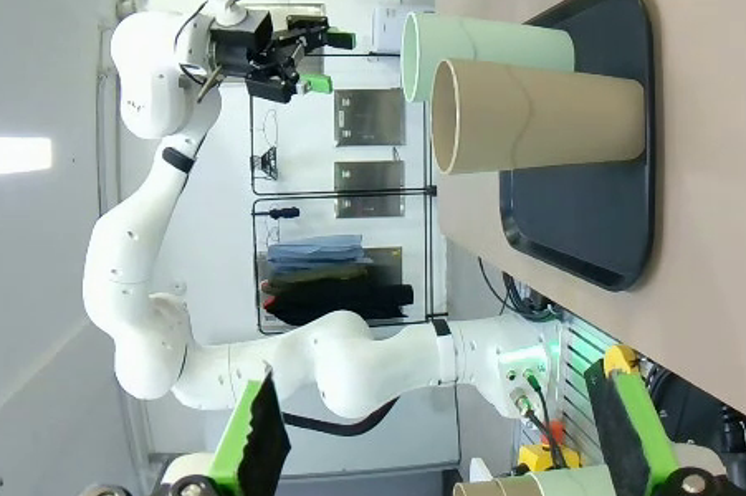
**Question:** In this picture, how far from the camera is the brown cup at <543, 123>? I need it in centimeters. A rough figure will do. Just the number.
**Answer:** 41

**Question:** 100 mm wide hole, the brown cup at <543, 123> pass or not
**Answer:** Yes

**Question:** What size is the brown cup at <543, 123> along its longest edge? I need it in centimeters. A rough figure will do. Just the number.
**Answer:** 17

